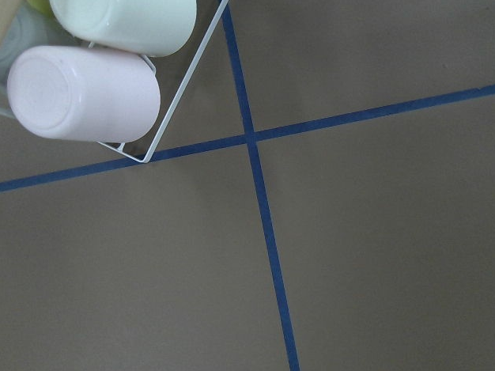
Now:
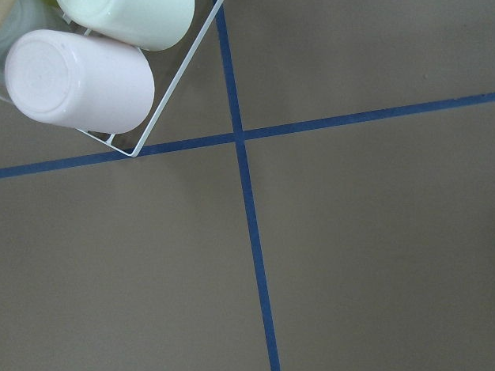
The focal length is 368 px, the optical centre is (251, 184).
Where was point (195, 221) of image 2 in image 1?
[209, 225]
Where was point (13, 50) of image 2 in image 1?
[14, 67]
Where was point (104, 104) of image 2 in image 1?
[108, 116]
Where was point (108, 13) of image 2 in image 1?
[106, 23]
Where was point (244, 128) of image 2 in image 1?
[256, 129]
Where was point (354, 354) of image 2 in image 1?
[377, 358]
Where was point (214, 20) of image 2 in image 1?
[220, 19]
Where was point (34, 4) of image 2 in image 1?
[34, 19]
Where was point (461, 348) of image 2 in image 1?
[490, 351]
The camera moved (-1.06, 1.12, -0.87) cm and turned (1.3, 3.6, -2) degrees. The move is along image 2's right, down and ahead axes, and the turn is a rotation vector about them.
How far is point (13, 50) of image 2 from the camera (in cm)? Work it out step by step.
In image 1: (14, 67)
Lens distortion: small
With the camera's turn undone = (14, 67) rotated by (-1.3, -3.6, 2) degrees = (-14, 62)
Parallax in x = -14 - 13 = -27 px
Pixels from centre = -14 - 251 = -265 px
Depth = (focal length * move right - pixels from centre * move ahead) / parallax = (368 * (-1.06) - (-265) * (-0.87)) / (-27) = (-390.08 - 230.55) / (-27) = -620.63 / (-27) = 23.0 cm
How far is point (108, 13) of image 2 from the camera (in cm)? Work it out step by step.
In image 1: (106, 23)
Lens distortion: small
With the camera's turn undone = (106, 23) rotated by (-1.3, -3.6, 2) degrees = (86, 23)
Parallax in x = 86 - 108 = -22 px
Pixels from centre = 86 - 251 = -165 px
Depth = (focal length * move right - pixels from centre * move ahead) / parallax = (368 * (-1.06) - (-165) * (-0.87)) / (-22) = (-390.08 - 143.55) / (-22) = -533.63 / (-22) = 24.3 cm
